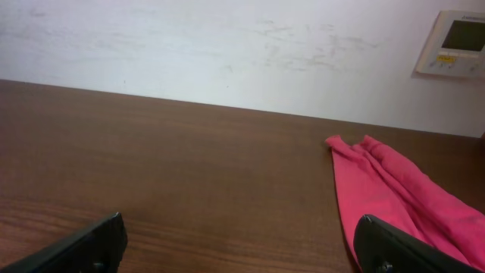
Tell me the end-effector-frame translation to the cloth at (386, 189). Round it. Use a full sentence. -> Using the gripper's own axes, the move from the fingertips to the cloth at (386, 189) is 9 in to the right, 6 in down and 10 in forward.
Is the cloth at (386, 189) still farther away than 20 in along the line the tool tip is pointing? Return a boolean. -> false
